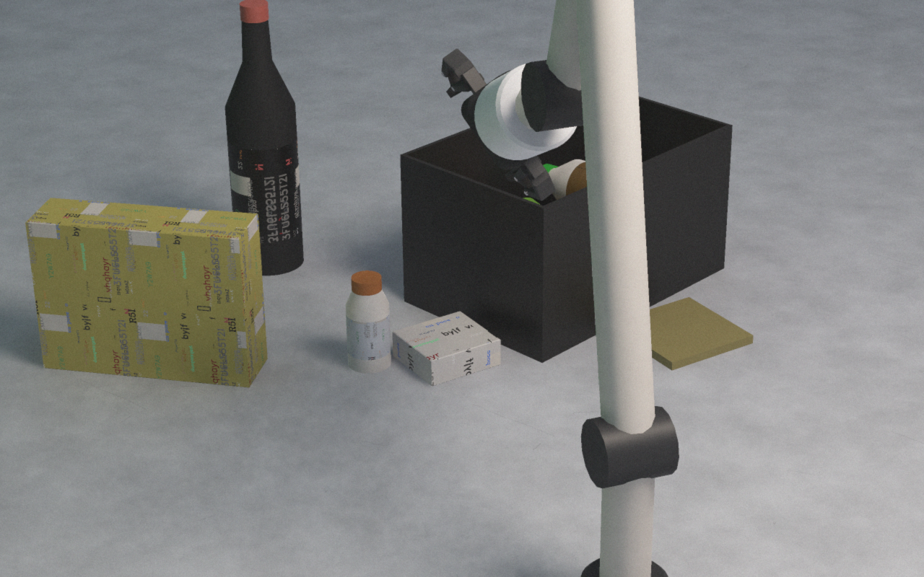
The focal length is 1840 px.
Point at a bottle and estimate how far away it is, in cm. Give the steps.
Position in the image: (367, 324)
Endpoints: (366, 270), (369, 373)
Size in pixels = sqrt((369 - 366)**2 + (373 - 270)**2) = 103 px
Physical size ~ 10.4 cm
Depth = focal length * physical size / size in pixels = 1840 * 10.4 / 103 = 185.8 cm
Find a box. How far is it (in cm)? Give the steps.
Position in the image: (149, 291)
Endpoints: (33, 283), (263, 301)
Size in pixels = sqrt((263 - 33)**2 + (301 - 283)**2) = 231 px
Physical size ~ 22.6 cm
Depth = focal length * physical size / size in pixels = 1840 * 22.6 / 231 = 180.0 cm
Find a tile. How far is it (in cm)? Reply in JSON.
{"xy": [691, 334], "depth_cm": 188.4}
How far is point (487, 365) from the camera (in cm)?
183.9
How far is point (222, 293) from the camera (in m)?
1.77
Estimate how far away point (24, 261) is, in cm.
207.8
